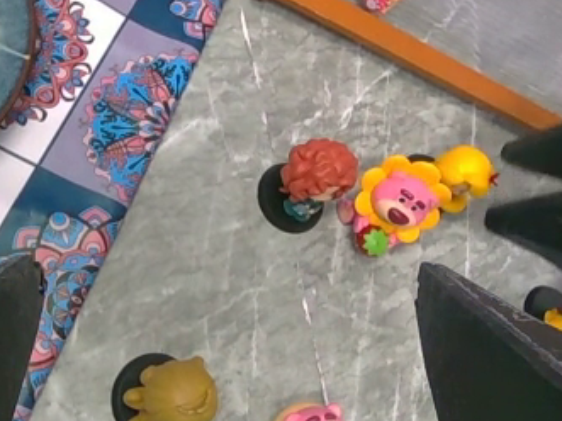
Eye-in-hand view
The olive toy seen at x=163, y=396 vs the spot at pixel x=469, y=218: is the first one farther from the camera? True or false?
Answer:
False
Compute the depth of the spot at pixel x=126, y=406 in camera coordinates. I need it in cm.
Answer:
35.1 centimetres
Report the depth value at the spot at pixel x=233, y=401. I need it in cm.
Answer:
37.9 centimetres
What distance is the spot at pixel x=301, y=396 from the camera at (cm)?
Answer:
39.8 centimetres
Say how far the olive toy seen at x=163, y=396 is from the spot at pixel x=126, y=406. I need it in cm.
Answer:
4.8 centimetres
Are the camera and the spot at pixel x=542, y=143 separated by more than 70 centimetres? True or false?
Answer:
False
